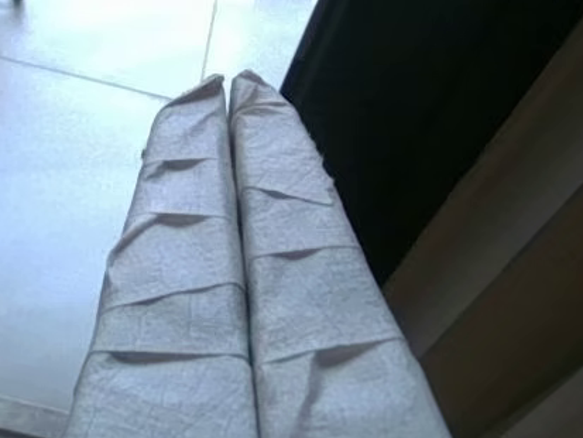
At what distance from the camera does the point at (482, 329) appear? Answer: It's 0.587 meters away.
please estimate depth for the point at (455, 122) Answer: It's 0.568 meters away.
depth from camera for the point at (459, 164) Answer: Somewhere near 0.596 meters.
Looking at this photo, what's the depth of the point at (312, 95)? Answer: The camera is 0.556 meters from the point at (312, 95).
